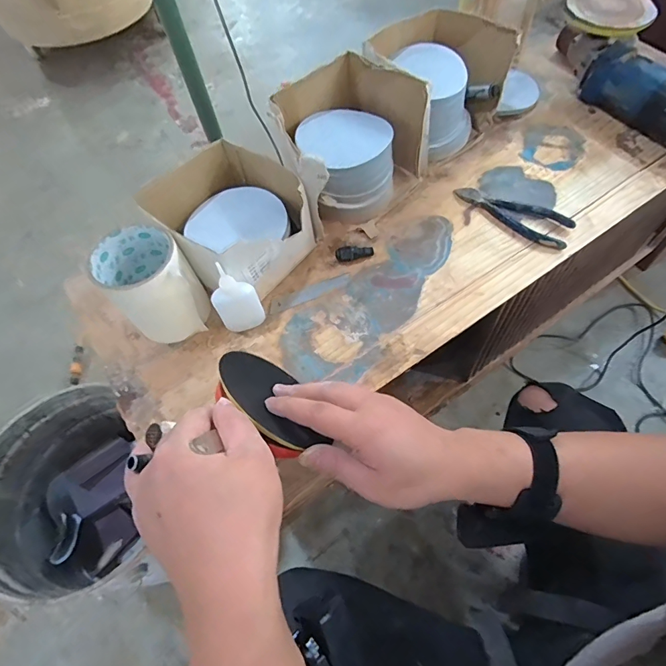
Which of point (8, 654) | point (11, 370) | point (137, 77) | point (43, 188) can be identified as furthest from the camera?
point (137, 77)

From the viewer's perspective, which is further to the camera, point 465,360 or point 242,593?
point 465,360

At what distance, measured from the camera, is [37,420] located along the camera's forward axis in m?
0.655

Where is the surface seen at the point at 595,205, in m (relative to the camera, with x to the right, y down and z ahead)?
(0.356, -0.171, 0.542)

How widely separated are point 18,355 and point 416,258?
1.102m

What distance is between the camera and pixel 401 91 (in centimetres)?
50.6

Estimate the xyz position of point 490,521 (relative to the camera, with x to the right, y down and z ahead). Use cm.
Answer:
(13.4, 16.0, 32.8)

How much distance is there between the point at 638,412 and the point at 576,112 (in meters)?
0.672

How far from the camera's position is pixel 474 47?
58.0 cm

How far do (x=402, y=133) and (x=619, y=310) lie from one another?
2.864ft

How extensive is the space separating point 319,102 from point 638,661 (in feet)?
2.193

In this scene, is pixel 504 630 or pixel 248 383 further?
pixel 504 630

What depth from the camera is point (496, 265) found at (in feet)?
1.643

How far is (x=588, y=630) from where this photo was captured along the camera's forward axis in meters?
0.408

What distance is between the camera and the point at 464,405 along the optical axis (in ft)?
3.031

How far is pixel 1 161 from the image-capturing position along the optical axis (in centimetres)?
149.9

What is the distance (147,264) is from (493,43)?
1.751ft

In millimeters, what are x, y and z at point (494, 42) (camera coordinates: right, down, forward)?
(218, -387, 558)

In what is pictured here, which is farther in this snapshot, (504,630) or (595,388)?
(595,388)

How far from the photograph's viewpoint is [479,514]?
332mm

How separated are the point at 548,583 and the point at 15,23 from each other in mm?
2257

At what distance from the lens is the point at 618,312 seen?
41.65 inches

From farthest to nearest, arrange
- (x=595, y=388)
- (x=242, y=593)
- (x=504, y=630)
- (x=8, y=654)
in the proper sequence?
(x=595, y=388), (x=8, y=654), (x=504, y=630), (x=242, y=593)
